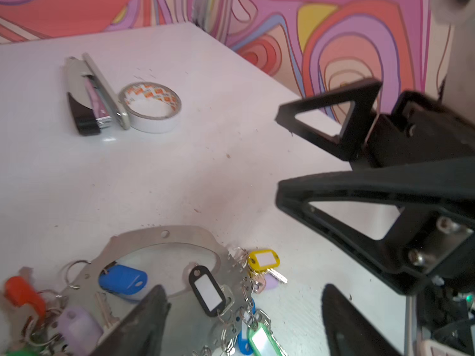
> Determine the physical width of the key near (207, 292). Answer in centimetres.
Roughly 2.3 cm.
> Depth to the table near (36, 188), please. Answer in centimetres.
Close to 23.2 cm.
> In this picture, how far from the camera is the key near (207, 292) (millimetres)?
216 mm.
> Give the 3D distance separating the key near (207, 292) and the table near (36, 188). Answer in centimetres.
Straight line: 21.4 cm.
